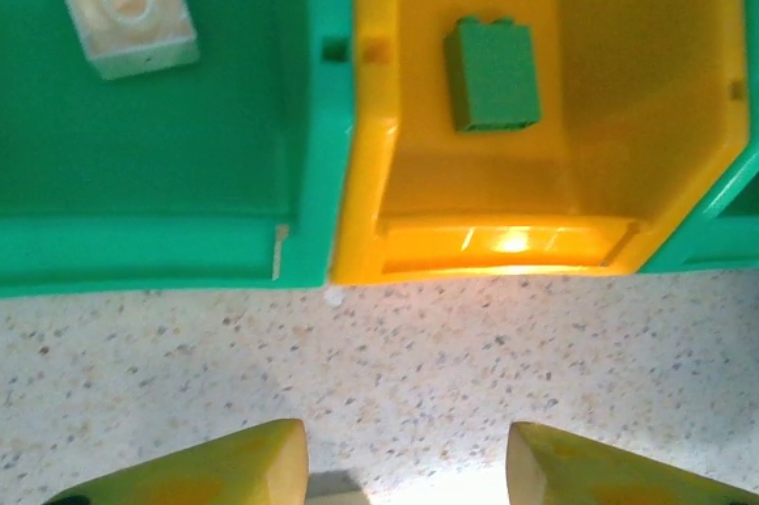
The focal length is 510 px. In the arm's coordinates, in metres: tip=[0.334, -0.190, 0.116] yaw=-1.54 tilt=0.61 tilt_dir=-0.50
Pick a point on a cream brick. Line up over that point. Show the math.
Cream brick: at (122, 4)
Spot straight below the gripper: (313, 365)
Gap right in the image: about -0.064 m
Gap up in the image: about 0.114 m
Image right, in the arm's axes = (cos(yaw), sin(yaw)) = (cos(-1.54), sin(-1.54)) = (0.031, -1.000)
Image up, in the arm's axes = (-sin(yaw), cos(yaw)) = (1.000, 0.031)
Move = gap right * image right + gap up * image up = -0.064 * (0.031, -1.000) + 0.114 * (1.000, 0.031) = (0.112, 0.068) m
New position = tip + move = (0.334, -0.190) + (0.112, 0.068) = (0.446, -0.122) m
Distance to move = sqrt(0.112^2 + 0.068^2) = 0.131 m
Lined up before moving (within 0.02 m)? 0.131 >= 0.02, so no
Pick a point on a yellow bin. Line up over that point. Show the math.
Yellow bin: at (635, 121)
Spot straight below the gripper: (313, 365)
Gap right in the image: about 0.113 m
Gap up in the image: about 0.093 m
Image right, in the arm's axes = (cos(yaw), sin(yaw)) = (cos(-1.54), sin(-1.54)) = (0.031, -1.000)
Image up, in the arm's axes = (-sin(yaw), cos(yaw)) = (1.000, 0.031)
Move = gap right * image right + gap up * image up = 0.113 * (0.031, -1.000) + 0.093 * (1.000, 0.031) = (0.097, -0.110) m
New position = tip + move = (0.334, -0.190) + (0.097, -0.110) = (0.431, -0.300) m
Distance to move = sqrt(0.097^2 + (-0.110)^2) = 0.147 m
Lined up before moving (within 0.02 m)? 0.147 >= 0.02, so no
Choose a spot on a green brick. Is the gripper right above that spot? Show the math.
Green brick: at (494, 73)
Spot straight below the gripper: (313, 365)
Gap right in the image: about 0.063 m
Gap up in the image: about 0.111 m
Image right, in the arm's axes = (cos(yaw), sin(yaw)) = (cos(-1.54), sin(-1.54)) = (0.031, -1.000)
Image up, in the arm's axes = (-sin(yaw), cos(yaw)) = (1.000, 0.031)
Move = gap right * image right + gap up * image up = 0.063 * (0.031, -1.000) + 0.111 * (1.000, 0.031) = (0.113, -0.060) m
New position = tip + move = (0.334, -0.190) + (0.113, -0.060) = (0.447, -0.250) m
Distance to move = sqrt(0.113^2 + (-0.060)^2) = 0.128 m
Lined up (within 0.02 m)? 0.128 >= 0.02, so no
